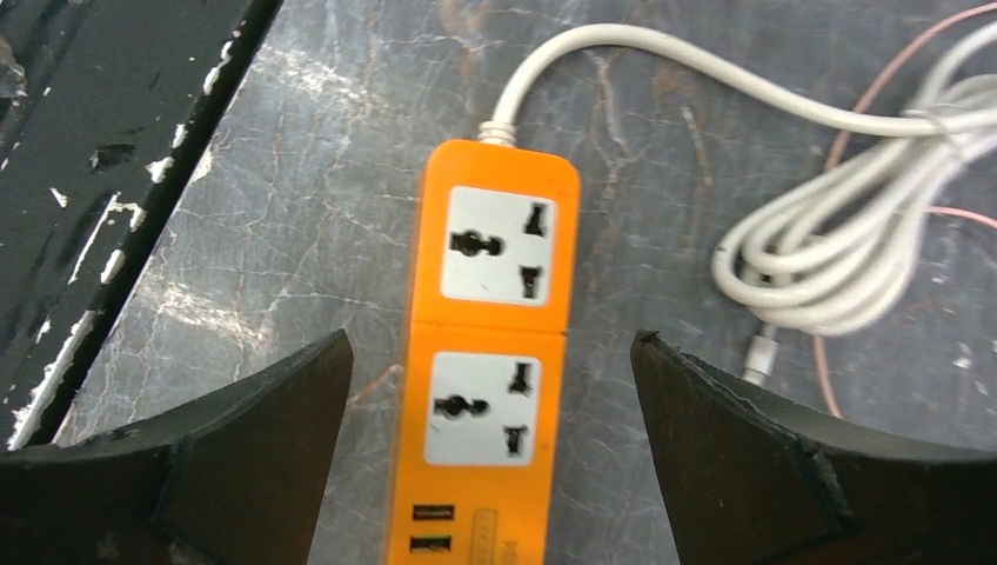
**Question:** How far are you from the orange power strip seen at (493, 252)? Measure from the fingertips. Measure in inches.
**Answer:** 1.1 in.

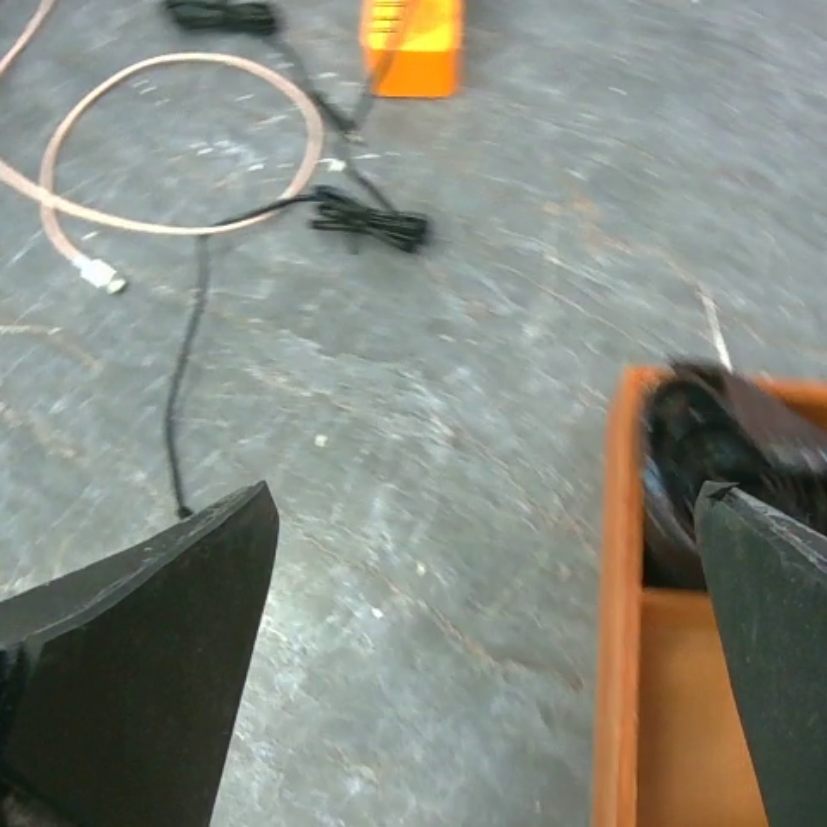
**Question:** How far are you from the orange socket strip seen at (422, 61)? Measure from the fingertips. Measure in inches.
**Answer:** 12.7 in.

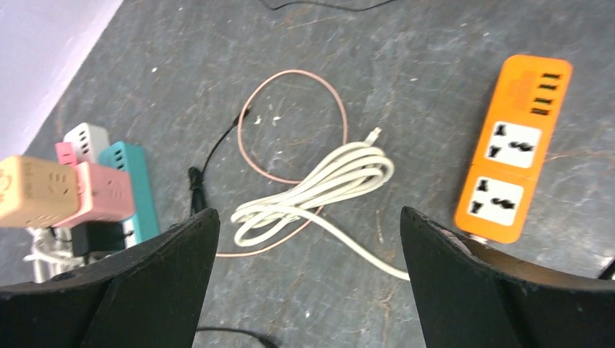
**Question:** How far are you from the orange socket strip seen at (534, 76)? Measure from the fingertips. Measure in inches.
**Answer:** 9.5 in.

